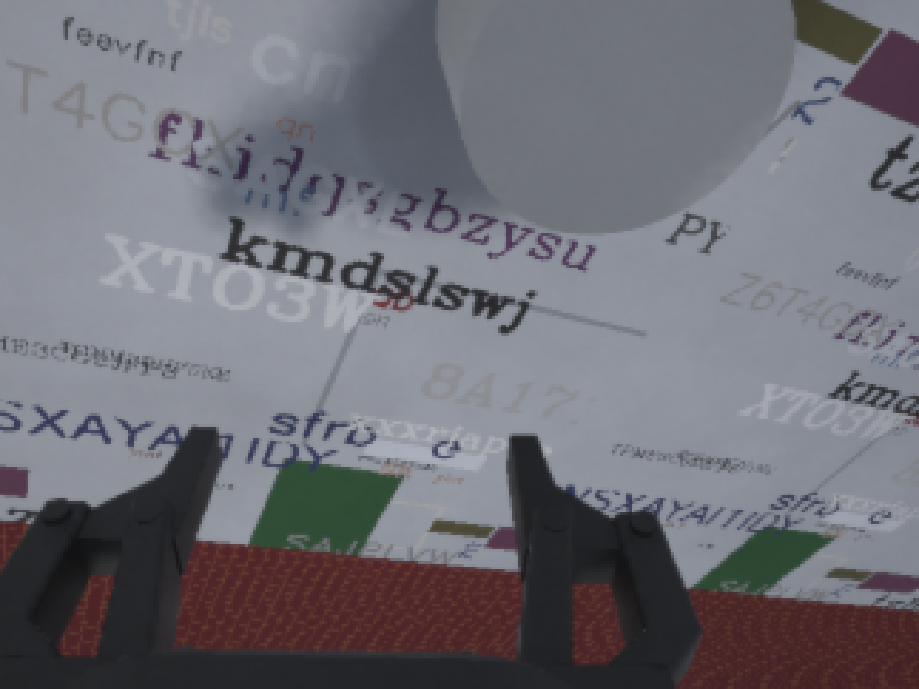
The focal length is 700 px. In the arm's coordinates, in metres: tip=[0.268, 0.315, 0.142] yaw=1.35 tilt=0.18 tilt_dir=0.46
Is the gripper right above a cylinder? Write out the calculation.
Cylinder: pixel (610, 49)
Spot straight below the gripper: (357, 265)
Offset right in the picture ≈ 0.042 m
Offset up in the picture ≈ 0.073 m
Picture right, in the arm's axes = (cos(yaw), sin(yaw)) = (cos(1.35), sin(1.35)) = (0.219, 0.976)
Picture up, in the arm's axes = (-sin(yaw), cos(yaw)) = (-0.976, 0.219)
Move = offset right × picture right + offset up × picture up = 0.042 × (0.219, 0.976) + 0.073 × (-0.976, 0.219) = (-0.062, 0.057) m
New position = tip + move = (0.268, 0.315) + (-0.062, 0.057) = (0.206, 0.372) m
Length of the move = √((-0.062)² + 0.057²) = 0.084 m
Lined up (within 0.02 m)? 0.084 ≥ 0.02, so no
